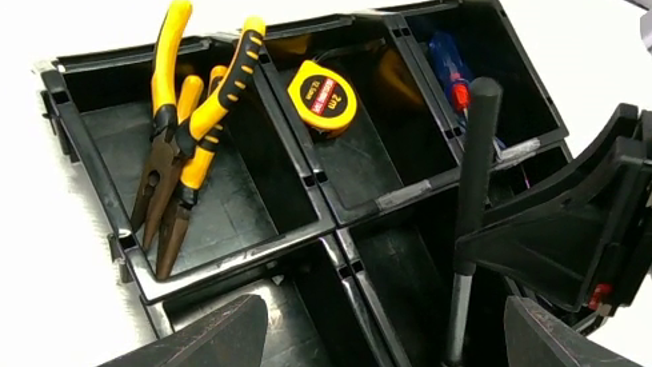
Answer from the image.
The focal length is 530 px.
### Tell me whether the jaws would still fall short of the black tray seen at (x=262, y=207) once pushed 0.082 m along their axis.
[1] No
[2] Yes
[2] Yes

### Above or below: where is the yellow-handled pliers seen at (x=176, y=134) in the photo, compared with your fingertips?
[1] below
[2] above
[2] above

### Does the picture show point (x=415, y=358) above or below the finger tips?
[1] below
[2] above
[1] below

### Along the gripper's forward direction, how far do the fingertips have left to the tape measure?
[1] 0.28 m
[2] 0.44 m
[1] 0.28 m

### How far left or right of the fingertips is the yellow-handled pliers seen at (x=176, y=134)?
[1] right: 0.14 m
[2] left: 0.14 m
[2] left: 0.14 m

